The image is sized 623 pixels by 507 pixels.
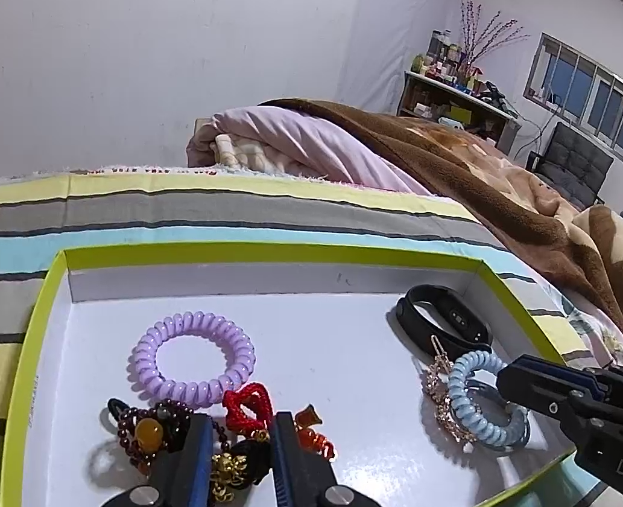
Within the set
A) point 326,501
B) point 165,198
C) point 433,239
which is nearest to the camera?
point 326,501

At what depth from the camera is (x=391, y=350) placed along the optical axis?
19.8 centimetres

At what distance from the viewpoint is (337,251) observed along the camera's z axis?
0.706ft

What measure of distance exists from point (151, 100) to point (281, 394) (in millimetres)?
1216

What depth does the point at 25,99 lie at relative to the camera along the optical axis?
76.0 centimetres

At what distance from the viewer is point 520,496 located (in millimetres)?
138

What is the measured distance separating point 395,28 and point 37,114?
1871 mm

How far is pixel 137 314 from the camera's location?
169 mm

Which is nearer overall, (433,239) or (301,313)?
(301,313)

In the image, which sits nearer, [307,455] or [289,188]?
[307,455]

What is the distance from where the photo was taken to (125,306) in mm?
171

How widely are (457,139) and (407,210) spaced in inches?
29.33

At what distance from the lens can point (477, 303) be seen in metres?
0.26

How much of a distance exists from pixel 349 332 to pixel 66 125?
1115 mm

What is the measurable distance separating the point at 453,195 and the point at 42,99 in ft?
3.51

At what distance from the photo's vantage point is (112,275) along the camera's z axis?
0.551ft

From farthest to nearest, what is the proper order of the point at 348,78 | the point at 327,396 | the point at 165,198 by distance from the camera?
the point at 348,78 > the point at 165,198 > the point at 327,396

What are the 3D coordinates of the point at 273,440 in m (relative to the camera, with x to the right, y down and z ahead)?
(-0.010, 0.056, 0.101)

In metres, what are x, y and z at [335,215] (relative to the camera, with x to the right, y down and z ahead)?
(0.021, -0.033, 0.322)

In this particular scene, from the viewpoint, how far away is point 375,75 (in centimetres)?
194.5

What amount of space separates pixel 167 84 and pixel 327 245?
3.820 feet

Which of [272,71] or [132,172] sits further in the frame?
[272,71]

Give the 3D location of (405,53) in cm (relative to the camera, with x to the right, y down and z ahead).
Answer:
(63.5, -126.7, 204.4)
